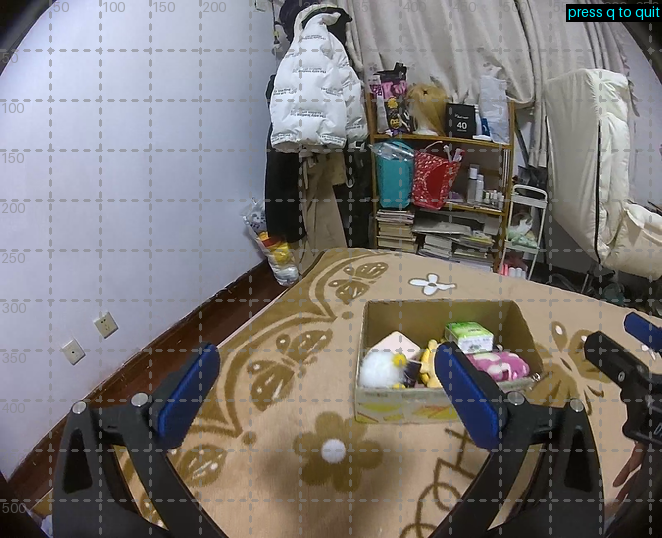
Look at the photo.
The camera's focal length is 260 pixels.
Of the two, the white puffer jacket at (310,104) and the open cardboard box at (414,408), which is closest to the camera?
the open cardboard box
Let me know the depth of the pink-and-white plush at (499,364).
24.7 centimeters
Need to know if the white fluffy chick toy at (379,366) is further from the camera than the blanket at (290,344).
nope
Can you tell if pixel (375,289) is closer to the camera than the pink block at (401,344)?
nope
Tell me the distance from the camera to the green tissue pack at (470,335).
28.9 centimeters
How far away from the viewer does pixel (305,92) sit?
79.2 centimeters
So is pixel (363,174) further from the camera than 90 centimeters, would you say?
yep
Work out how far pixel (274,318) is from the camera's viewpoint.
53.2 centimeters
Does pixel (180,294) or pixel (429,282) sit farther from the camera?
pixel (180,294)
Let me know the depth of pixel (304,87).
78.8 centimeters
